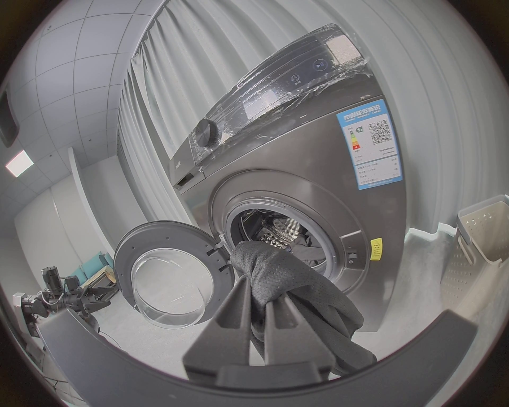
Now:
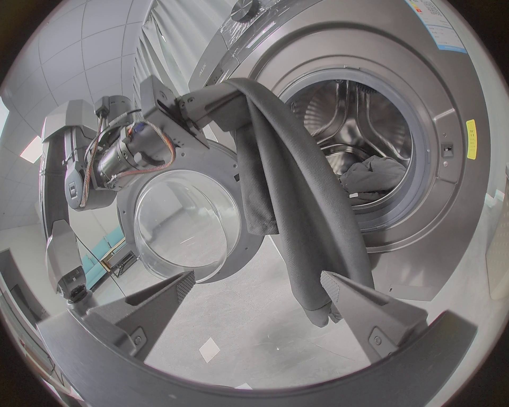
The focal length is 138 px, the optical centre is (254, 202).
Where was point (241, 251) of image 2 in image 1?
[215, 302]
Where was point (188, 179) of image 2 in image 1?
[172, 255]
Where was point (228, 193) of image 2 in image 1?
[202, 264]
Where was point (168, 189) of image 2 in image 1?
[157, 261]
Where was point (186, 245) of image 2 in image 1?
[172, 299]
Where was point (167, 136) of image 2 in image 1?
moved
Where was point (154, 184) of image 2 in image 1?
[146, 257]
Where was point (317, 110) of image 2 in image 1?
hidden
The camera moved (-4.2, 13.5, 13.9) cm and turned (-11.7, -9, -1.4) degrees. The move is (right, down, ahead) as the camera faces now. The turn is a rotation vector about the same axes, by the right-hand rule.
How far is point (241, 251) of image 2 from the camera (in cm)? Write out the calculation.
Match in image 1: (215, 302)
Lens distortion: too large to triangulate
Depth by eye: about 39.8 cm
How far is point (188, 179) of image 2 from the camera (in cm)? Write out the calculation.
Match in image 1: (172, 255)
Lens distortion: too large to triangulate
Depth by eye: about 31.2 cm
